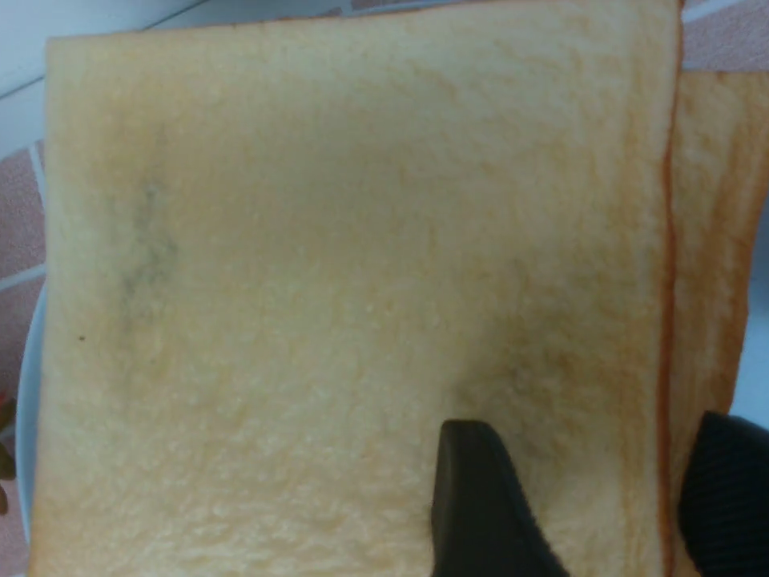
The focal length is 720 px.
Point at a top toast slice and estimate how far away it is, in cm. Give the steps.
Pixel: (317, 280)
Opposite edges: (48, 289), (672, 287)
Size in pixels = √((672 − 48)² + (289 − 287)²) = 624 px
True size ≈ 10.8 cm
Distance = focal length × true size ÷ size in pixels = 720 × 10.8 ÷ 624 = 12.5 cm
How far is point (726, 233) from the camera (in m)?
0.121
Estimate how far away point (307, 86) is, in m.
0.126
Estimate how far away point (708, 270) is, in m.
0.120
